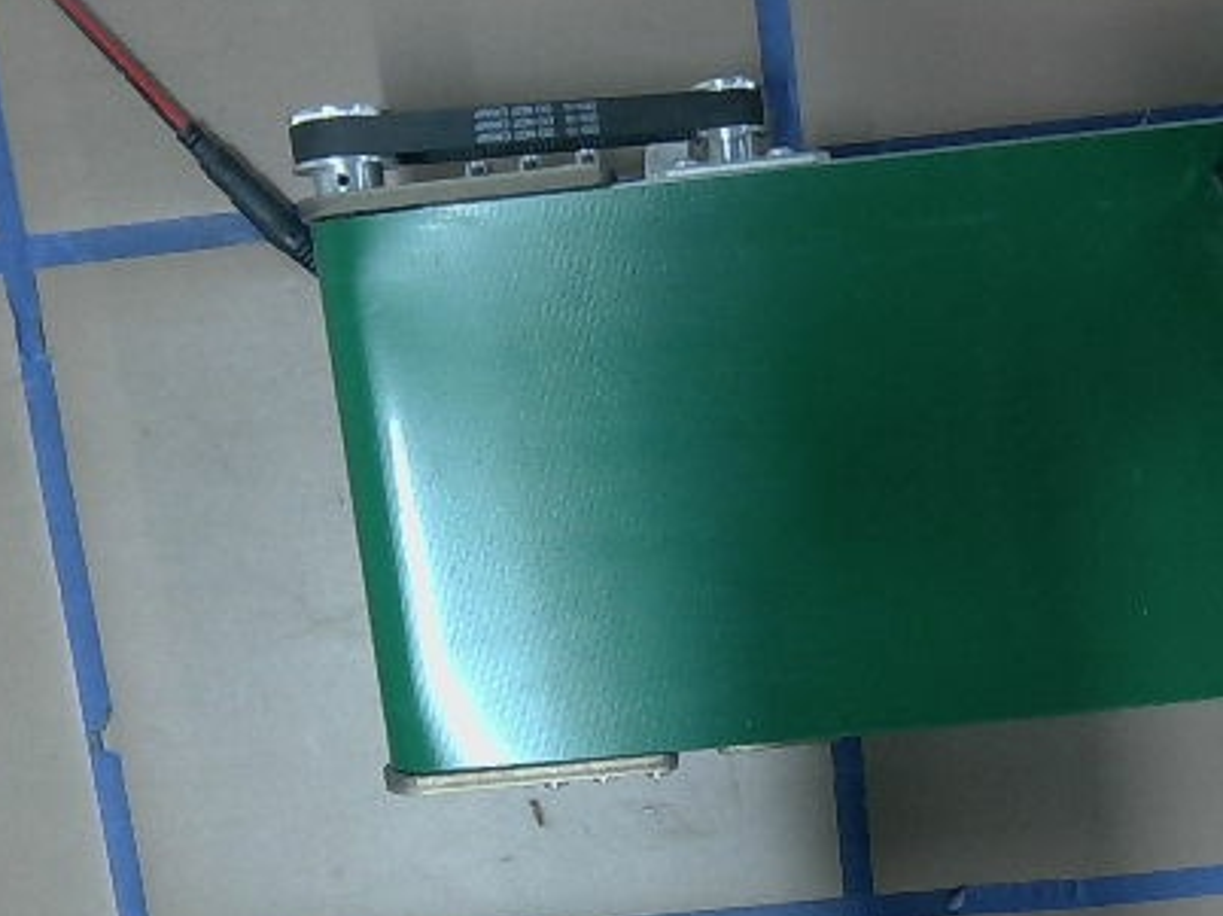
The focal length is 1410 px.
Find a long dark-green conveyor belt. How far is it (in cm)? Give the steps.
Pixel: (950, 436)
Edges: (988, 148), (1047, 714)
Size in the image = √((1047 − 988)² + (714 − 148)²) = 569 px
True size ≈ 14.7 cm
Distance = focal length × true size ÷ size in the image = 1410 × 14.7 ÷ 569 = 36.4 cm
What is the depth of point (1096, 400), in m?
0.363
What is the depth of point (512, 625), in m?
0.374
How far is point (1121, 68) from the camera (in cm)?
41.6
